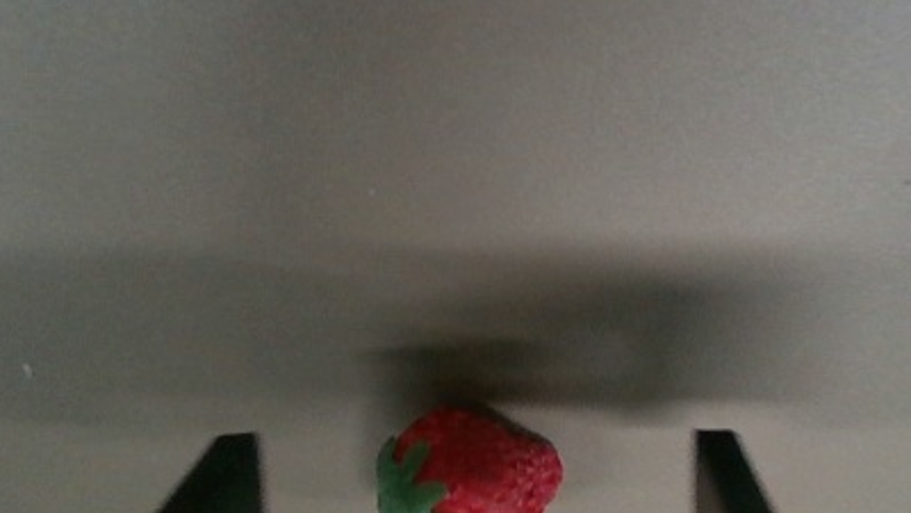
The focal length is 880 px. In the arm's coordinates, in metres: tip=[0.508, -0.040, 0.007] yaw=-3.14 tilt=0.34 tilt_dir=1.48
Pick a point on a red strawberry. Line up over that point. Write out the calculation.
Red strawberry: at (468, 479)
Going straight down, the gripper lands at: (478, 461)
Gap right in the image ≈ -0.001 m
Gap up in the image ≈ 0.001 m
Image right, in the arm's axes = (cos(yaw), sin(yaw)) = (cos(-3.14), sin(-3.14)) = (-1.000, -0.002)
Image up, in the arm's axes = (-sin(yaw), cos(yaw)) = (0.002, -1.000)
Move = gap right * image right + gap up * image up = -0.001 * (-1.000, -0.002) + 0.001 * (0.002, -1.000) = (0.001, -0.001) m
Goal = tip + move = (0.508, -0.040) + (0.001, -0.001) = (0.509, -0.041) m
Distance to move = sqrt(0.001^2 + (-0.001)^2) = 0.001 m
Lined up before moving (within 0.02 m)? 0.001 < 0.02, so yes
